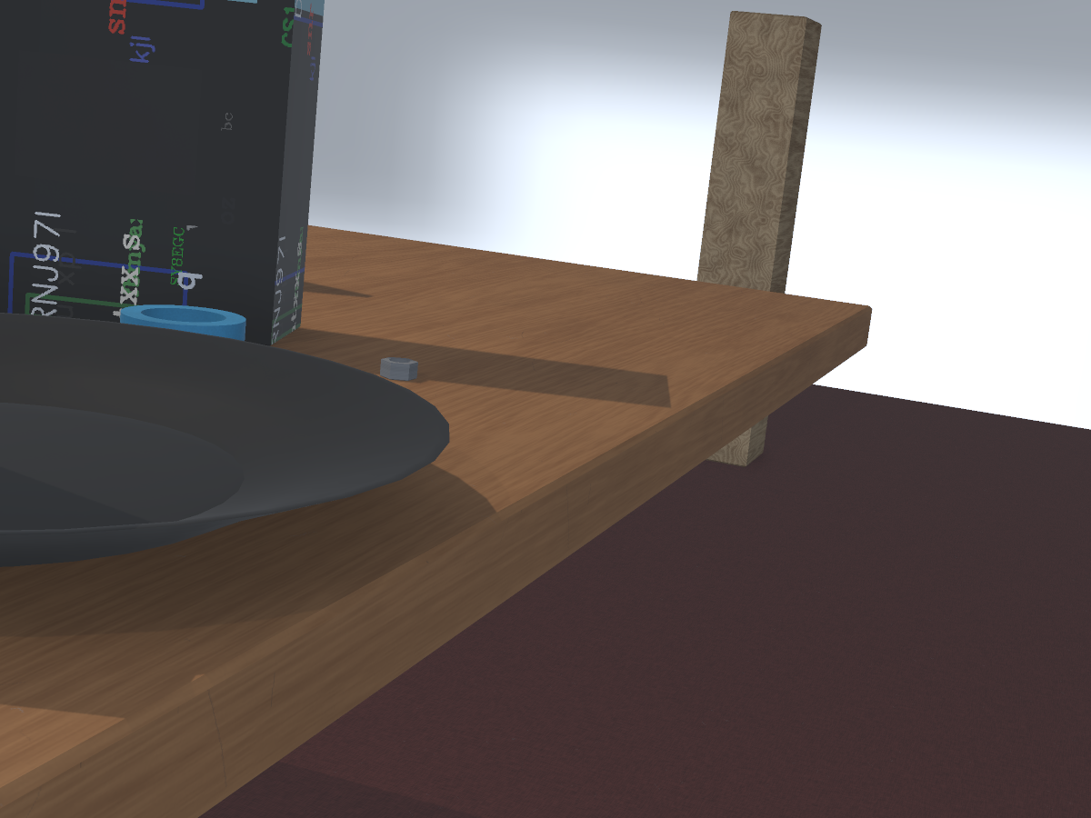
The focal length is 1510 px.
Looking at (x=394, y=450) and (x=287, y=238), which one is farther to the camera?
(x=287, y=238)

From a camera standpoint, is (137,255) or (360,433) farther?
(137,255)

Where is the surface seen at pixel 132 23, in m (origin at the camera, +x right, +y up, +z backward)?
(-0.169, 0.158, -0.618)

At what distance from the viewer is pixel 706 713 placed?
2083mm

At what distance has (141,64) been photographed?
62.1cm

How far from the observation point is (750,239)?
11.539 ft

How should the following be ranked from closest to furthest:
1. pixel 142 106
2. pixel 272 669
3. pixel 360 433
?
1. pixel 272 669
2. pixel 360 433
3. pixel 142 106

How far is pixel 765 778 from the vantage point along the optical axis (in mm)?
1897

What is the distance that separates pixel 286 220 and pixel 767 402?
257 mm

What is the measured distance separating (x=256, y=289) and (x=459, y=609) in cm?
27.4

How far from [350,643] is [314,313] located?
0.422 meters

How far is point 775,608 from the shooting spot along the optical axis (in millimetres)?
2572

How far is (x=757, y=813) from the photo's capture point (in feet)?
5.902

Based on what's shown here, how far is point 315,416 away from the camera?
0.455 m

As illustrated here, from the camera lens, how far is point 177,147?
2.056 feet

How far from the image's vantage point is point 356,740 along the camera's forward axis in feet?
6.168

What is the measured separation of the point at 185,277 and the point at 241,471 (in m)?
0.237

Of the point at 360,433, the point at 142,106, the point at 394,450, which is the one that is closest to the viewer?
the point at 394,450

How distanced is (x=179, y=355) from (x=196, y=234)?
14.2cm

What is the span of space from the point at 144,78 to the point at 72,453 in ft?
0.828

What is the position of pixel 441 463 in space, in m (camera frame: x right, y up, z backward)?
(-0.032, -0.017, -0.471)

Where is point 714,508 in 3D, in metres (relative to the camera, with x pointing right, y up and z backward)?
(0.356, -0.210, -3.192)

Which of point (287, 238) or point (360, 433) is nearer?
point (360, 433)
